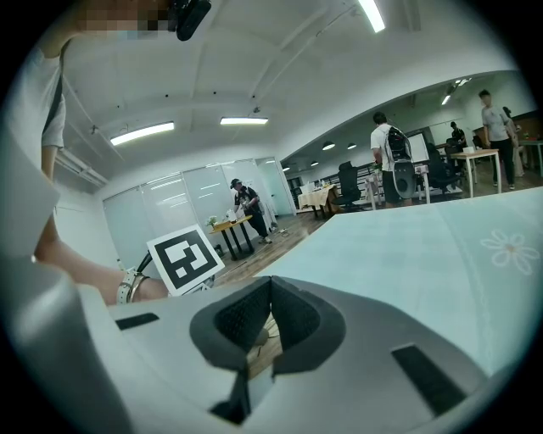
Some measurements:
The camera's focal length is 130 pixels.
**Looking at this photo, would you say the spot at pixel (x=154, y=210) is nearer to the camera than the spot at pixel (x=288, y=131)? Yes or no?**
yes

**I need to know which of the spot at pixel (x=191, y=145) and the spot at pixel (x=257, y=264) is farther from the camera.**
the spot at pixel (x=191, y=145)

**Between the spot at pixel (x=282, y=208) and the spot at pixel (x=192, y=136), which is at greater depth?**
the spot at pixel (x=282, y=208)

